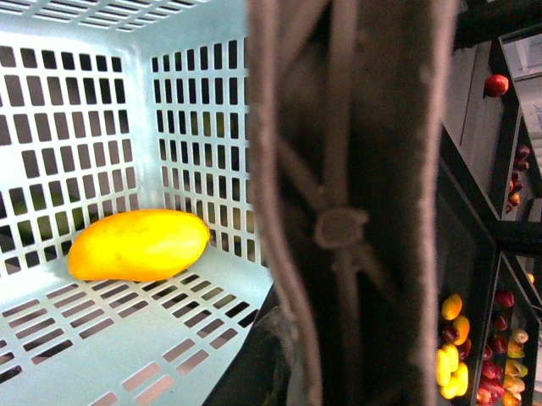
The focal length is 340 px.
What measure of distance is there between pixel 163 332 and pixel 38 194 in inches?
5.84

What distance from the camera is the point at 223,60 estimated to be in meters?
0.252

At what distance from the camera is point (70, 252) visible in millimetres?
276

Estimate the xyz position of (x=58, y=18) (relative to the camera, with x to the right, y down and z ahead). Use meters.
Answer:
(-0.150, -0.133, 0.236)

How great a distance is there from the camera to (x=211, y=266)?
31.8 cm

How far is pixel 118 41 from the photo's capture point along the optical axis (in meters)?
0.286

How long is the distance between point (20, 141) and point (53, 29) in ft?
0.285

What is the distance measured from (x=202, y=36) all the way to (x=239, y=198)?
0.129m

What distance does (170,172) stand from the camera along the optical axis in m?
0.326

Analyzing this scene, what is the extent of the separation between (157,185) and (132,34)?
13.4cm

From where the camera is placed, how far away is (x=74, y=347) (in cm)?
22.9

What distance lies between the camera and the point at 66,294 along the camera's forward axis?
0.899ft

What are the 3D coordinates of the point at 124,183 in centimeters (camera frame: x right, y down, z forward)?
(-13.6, -2.3, 31.2)

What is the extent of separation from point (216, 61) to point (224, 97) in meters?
0.028

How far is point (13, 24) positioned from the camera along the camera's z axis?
232 mm

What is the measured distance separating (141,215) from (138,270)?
0.048m

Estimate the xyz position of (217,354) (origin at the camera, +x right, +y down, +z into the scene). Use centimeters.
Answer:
(-3.7, 10.1, 23.2)

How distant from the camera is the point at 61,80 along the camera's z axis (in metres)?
0.261
